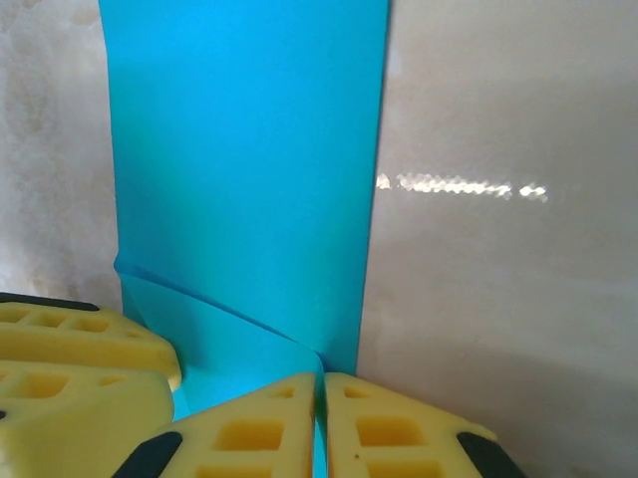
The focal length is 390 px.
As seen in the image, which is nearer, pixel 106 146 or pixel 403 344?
pixel 403 344

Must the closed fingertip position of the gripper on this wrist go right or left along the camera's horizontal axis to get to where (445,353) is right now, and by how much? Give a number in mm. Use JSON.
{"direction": "right", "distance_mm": 24}

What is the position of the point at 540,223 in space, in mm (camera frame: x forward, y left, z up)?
(63, -36, 3)

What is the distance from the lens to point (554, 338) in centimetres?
6.5

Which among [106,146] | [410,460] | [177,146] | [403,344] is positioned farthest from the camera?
[106,146]

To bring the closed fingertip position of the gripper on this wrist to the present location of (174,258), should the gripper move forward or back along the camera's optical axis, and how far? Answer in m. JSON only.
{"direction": "forward", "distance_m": 0.025}

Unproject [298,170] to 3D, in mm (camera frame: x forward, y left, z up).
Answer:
(87, 5, 16)

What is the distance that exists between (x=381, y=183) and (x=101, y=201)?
10.8 cm

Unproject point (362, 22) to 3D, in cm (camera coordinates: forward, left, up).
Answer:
(7.3, -0.8, 4.2)

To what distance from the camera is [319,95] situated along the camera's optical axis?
0.081 meters

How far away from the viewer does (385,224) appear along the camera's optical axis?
0.078 metres

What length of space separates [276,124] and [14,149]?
151 millimetres

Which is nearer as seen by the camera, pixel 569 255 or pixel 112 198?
pixel 569 255

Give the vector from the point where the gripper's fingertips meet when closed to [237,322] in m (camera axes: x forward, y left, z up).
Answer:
(0.014, 0.023, 0.014)

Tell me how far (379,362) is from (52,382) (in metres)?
0.077

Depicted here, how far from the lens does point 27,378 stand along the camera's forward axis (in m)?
0.090

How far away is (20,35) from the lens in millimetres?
150

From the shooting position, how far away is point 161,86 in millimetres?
108

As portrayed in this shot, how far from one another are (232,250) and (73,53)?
0.308 feet

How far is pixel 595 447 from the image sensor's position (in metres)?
0.064

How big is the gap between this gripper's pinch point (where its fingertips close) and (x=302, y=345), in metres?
0.012

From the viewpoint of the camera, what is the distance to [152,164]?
0.385 ft

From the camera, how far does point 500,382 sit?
0.233ft

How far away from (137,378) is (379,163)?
0.080 metres

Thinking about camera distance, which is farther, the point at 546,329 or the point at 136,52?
the point at 136,52

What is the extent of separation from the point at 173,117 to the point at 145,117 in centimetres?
1.4

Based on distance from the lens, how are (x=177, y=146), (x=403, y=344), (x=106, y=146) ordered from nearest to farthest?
1. (x=403, y=344)
2. (x=177, y=146)
3. (x=106, y=146)
